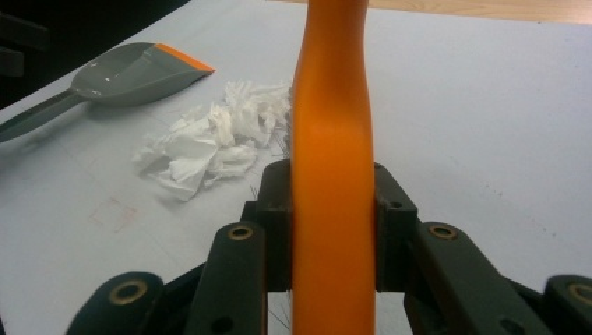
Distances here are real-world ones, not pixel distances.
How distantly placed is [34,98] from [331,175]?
57.5 cm

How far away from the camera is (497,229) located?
18.2 cm

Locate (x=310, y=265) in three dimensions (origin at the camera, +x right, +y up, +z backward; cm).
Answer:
(0.4, -2.5, -7.8)

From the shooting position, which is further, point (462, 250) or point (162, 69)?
point (162, 69)

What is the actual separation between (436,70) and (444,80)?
0.018 metres

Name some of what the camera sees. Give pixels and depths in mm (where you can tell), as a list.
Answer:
- dustpan (133, 73): 449 mm
- handle (334, 126)

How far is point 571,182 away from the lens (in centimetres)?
19.1

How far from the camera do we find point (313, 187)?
3.19 inches

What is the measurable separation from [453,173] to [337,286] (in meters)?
0.174

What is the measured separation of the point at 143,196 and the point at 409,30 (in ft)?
1.120

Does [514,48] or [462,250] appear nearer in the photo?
[462,250]

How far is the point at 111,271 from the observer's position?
0.227 meters

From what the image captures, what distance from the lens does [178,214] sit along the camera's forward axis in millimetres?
249

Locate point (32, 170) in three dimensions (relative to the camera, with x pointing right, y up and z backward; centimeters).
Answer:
(-29.6, -0.3, -34.0)

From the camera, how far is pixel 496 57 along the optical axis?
0.288 m

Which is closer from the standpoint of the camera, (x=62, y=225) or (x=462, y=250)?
(x=462, y=250)

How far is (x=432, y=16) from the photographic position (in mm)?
366

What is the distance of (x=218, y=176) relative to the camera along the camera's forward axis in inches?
10.33
